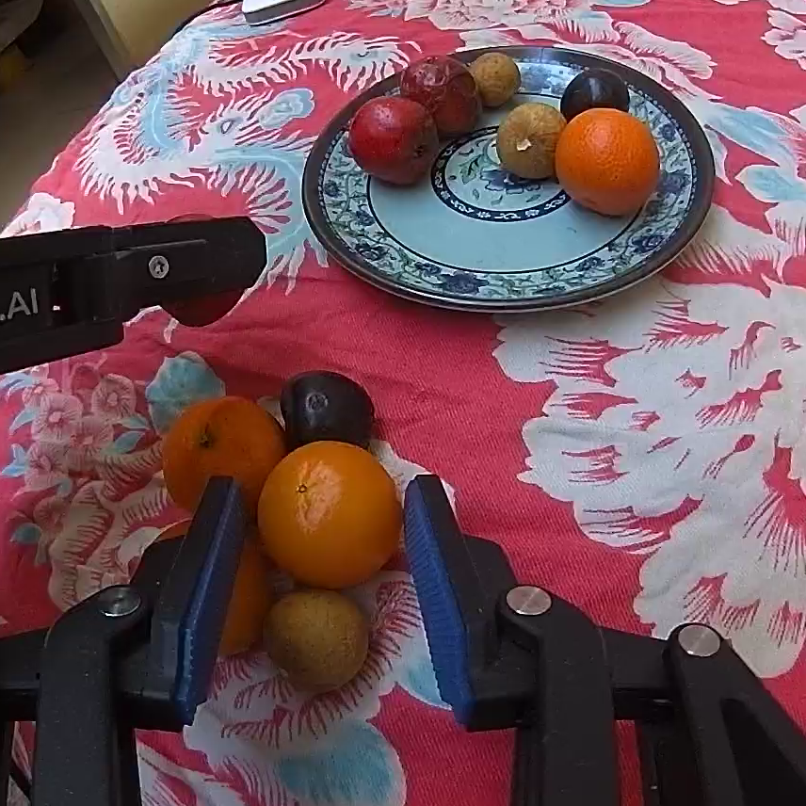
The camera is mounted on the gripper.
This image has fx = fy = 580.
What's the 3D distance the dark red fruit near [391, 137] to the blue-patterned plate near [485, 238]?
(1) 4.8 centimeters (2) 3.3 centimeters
(1)
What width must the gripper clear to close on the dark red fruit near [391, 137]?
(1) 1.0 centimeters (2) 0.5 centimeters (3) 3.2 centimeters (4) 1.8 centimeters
(3)
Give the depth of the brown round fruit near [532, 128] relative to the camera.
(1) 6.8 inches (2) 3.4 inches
(1)
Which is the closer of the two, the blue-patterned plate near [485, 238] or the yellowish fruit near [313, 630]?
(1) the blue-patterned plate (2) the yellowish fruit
(2)
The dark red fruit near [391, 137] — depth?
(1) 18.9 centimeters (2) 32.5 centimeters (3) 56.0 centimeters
(1)
